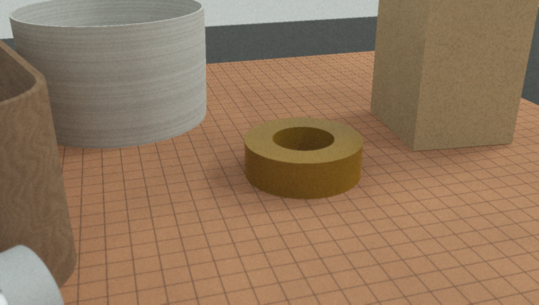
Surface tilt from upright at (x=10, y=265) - 79°
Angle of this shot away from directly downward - 66°
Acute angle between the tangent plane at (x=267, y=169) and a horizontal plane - 90°
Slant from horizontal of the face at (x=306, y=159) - 0°
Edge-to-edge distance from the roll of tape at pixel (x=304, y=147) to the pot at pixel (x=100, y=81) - 5.7cm
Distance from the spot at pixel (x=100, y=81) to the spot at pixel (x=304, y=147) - 11.7cm
